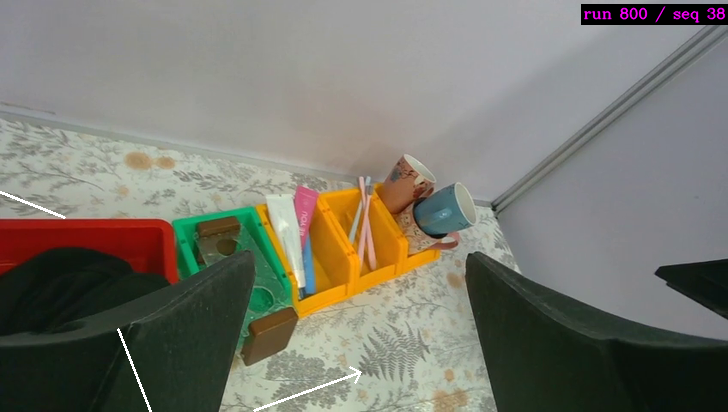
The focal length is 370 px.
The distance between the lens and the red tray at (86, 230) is 44.4cm.
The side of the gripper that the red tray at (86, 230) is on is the left.
